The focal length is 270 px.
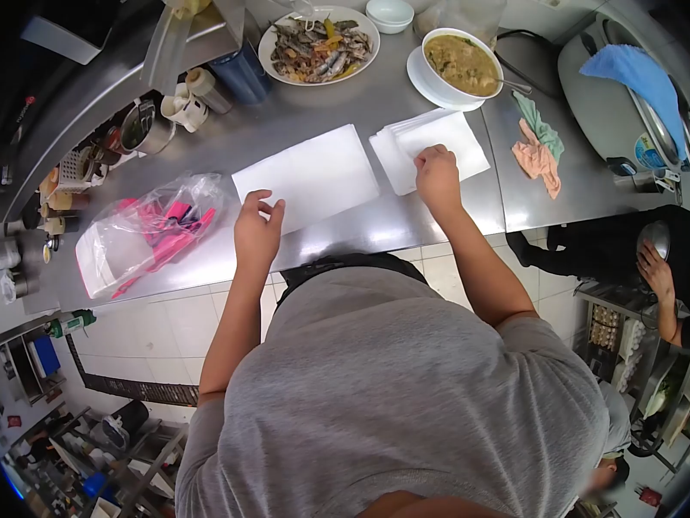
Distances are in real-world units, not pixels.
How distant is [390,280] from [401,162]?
241mm

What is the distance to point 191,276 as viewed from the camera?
1.710ft

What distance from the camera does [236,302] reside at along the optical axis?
35.1 cm

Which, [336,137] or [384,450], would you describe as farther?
[336,137]

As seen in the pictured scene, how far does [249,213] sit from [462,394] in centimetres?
34.1

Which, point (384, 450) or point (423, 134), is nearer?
point (384, 450)

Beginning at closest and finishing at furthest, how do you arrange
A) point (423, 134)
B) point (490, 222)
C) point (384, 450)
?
point (384, 450)
point (423, 134)
point (490, 222)

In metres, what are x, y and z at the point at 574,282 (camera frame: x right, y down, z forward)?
(1.635, 0.155, 1.357)

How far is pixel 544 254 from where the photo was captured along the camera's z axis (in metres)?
1.25

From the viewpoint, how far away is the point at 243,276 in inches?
13.89

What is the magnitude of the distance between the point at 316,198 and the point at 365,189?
0.09 meters

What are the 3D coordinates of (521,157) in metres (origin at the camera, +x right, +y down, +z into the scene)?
(0.403, -0.239, 0.479)

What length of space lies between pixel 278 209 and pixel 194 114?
300 mm

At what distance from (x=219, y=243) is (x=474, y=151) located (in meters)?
0.56

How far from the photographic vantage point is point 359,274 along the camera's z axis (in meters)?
0.35

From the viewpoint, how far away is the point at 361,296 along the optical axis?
302 millimetres

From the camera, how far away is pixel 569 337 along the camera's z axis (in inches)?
55.89

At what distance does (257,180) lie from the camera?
0.48 meters

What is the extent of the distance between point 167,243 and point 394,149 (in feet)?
1.58

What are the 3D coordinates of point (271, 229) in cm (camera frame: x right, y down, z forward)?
(-10.5, -4.3, 36.6)

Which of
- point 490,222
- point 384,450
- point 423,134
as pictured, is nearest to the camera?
point 384,450

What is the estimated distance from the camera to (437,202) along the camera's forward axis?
1.211ft
